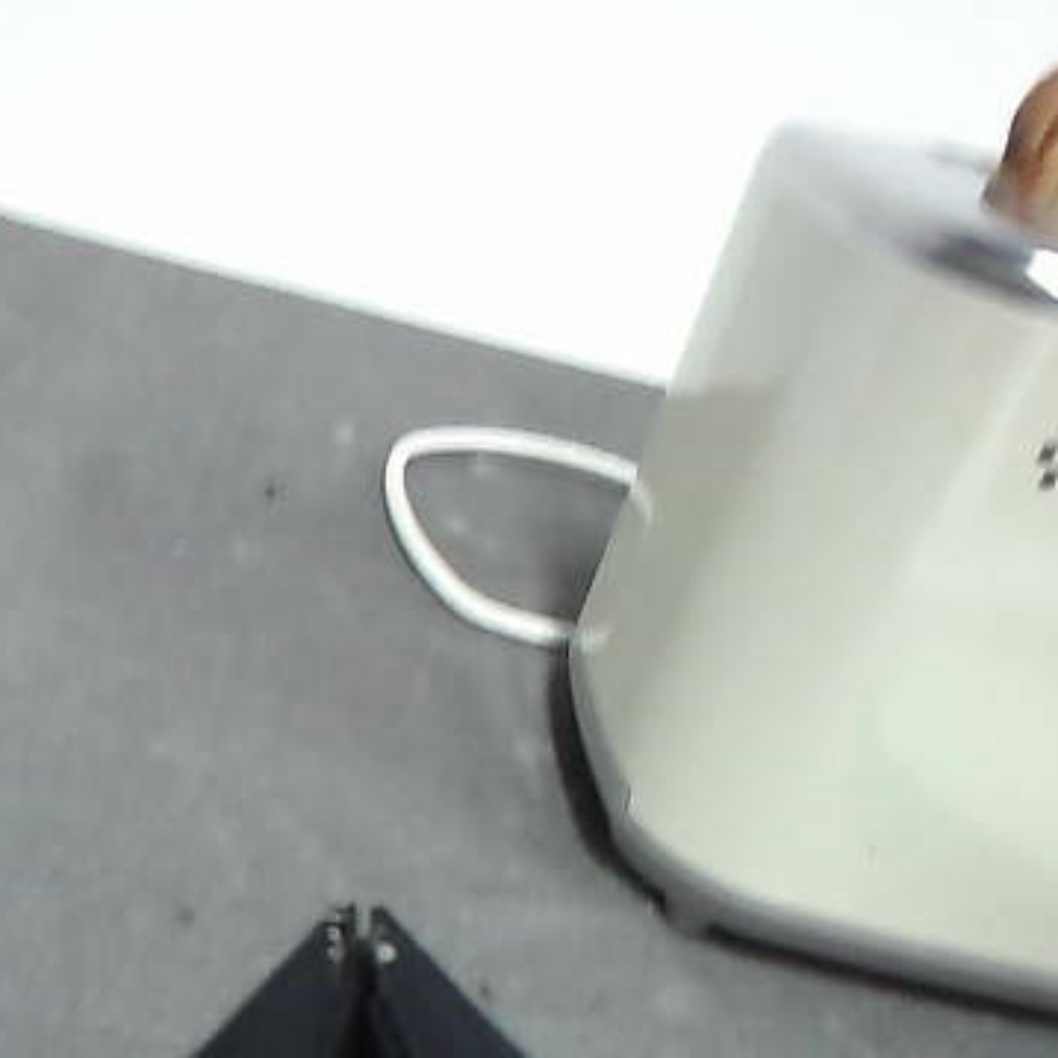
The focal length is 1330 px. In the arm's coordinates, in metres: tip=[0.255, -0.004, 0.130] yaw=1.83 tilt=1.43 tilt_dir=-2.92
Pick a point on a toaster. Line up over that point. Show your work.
Toaster: at (929, 635)
Where the gripper would land: below the image
Offset right in the image ~ 0.130 m
Offset up in the image ~ 0.155 m
Image right, in the arm's axes = (cos(yaw), sin(yaw)) = (cos(1.83), sin(1.83)) = (-0.256, 0.967)
Image up, in the arm's axes = (-sin(yaw), cos(yaw)) = (-0.967, -0.256)
Move = offset right * image right + offset up * image up = 0.130 * (-0.256, 0.967) + 0.155 * (-0.967, -0.256) = (-0.183, 0.086) m
Target = tip + move = (0.255, -0.004) + (-0.183, 0.086) = (0.072, 0.082) m
Length of the move = sqrt((-0.183)**2 + 0.086**2) = 0.202 m
Lined up before moving (within 0.02 m)? 0.202 >= 0.02, so no
